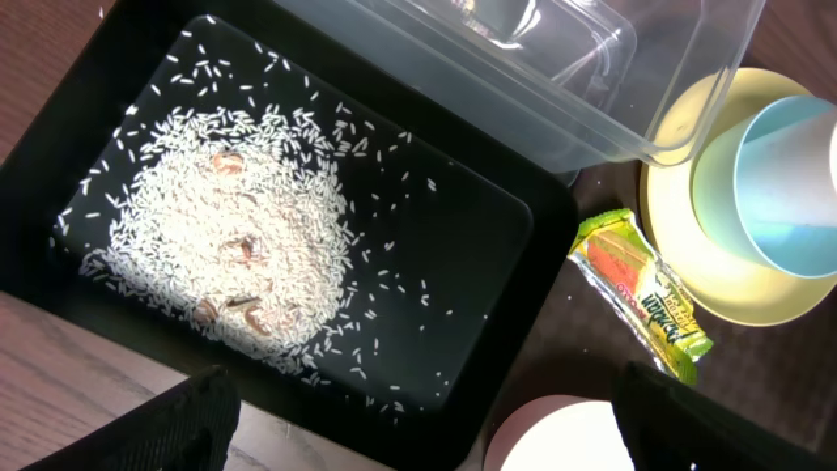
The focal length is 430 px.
1. How far forward is the yellow plate near (748, 293), measured from the fingertips along where the gripper points, in m? A rough figure will do.
0.20 m
2. How far forward is the black tray near (484, 233), measured from the fingertips along where the gripper points, in m? A rough figure will do.
0.18 m
3. How far forward is the snack wrapper near (623, 267), measured from the fingertips along where the gripper points, in m? A rough figure will do.
0.18 m
